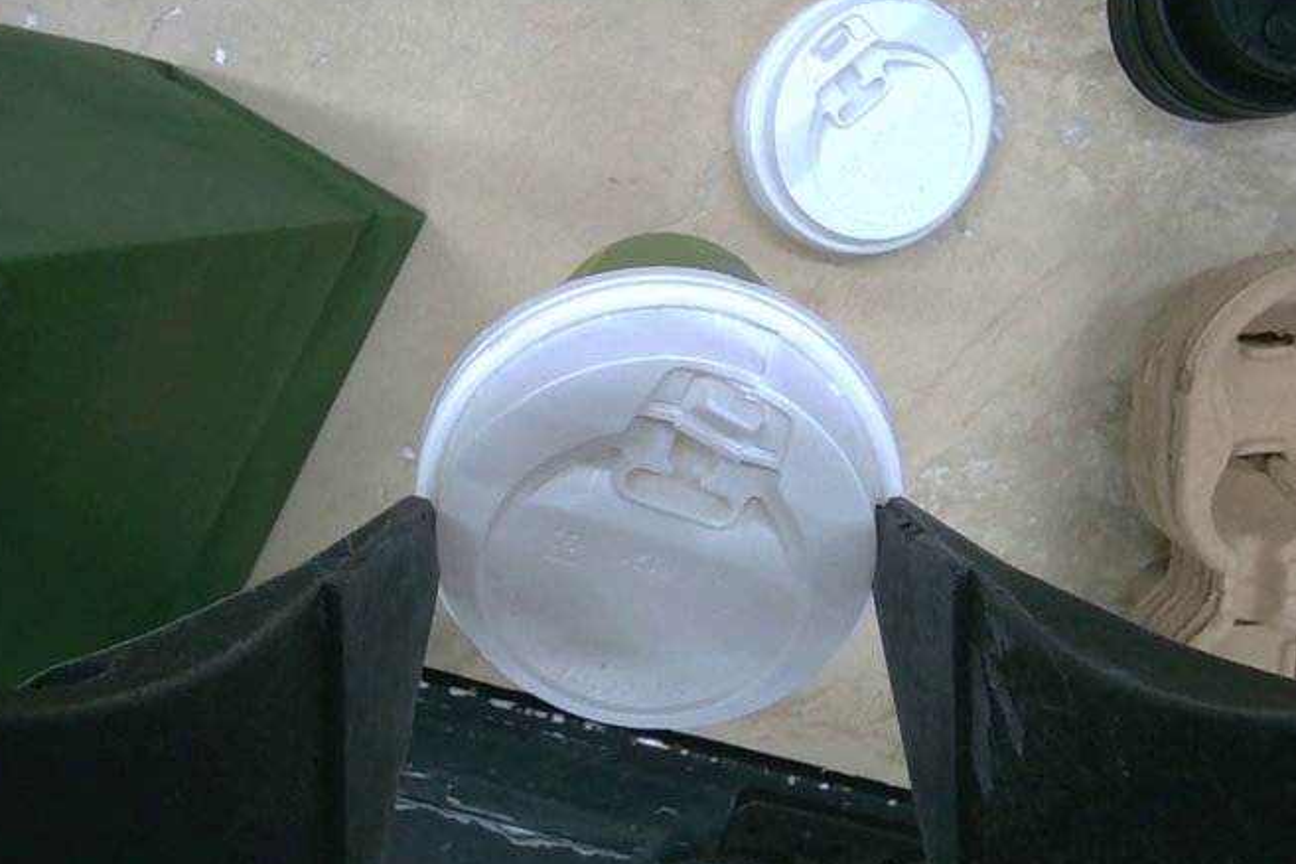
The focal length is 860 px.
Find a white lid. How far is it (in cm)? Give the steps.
Position in the image: (866, 87)
Edge pixels: (772, 217), (961, 27)
Size in the image = √((961 - 772)² + (217 - 27)²) = 268 px
Physical size ≈ 8.7 cm
Depth = focal length × physical size / size in the image = 860 × 8.7 / 268 = 27.9 cm
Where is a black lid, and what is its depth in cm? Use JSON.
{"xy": [1255, 24], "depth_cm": 26.6}
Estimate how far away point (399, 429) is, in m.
0.354
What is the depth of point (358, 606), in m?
0.106
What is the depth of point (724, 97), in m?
0.315
